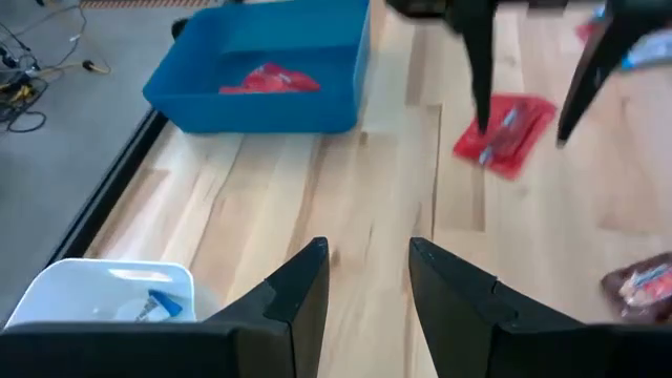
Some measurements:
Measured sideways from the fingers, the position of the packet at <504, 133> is 6 inches right.
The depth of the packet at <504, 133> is 14 inches.
